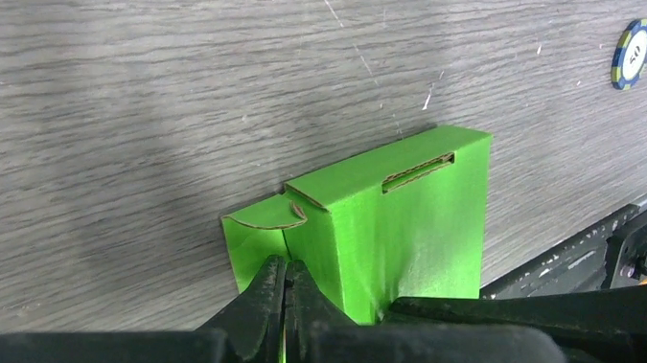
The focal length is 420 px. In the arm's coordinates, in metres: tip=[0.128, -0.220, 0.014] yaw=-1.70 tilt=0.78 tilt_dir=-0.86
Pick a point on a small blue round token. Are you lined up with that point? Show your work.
Small blue round token: at (632, 54)
Where the gripper would land, going straight down: (275, 262)
Gap right in the picture: about 0.243 m
Gap up in the picture: about 0.079 m
Picture right, in the arm's axes = (cos(yaw), sin(yaw)) = (cos(-1.70), sin(-1.70)) = (-0.129, -0.992)
Picture up, in the arm's axes = (-sin(yaw), cos(yaw)) = (0.992, -0.129)
Move = gap right * picture right + gap up * picture up = 0.243 * (-0.129, -0.992) + 0.079 * (0.992, -0.129) = (0.047, -0.251) m
New position = tip + move = (0.128, -0.220) + (0.047, -0.251) = (0.175, -0.471) m
Length of the move = sqrt(0.047^2 + (-0.251)^2) = 0.255 m
Lined up (within 0.02 m)? 0.255 >= 0.02, so no
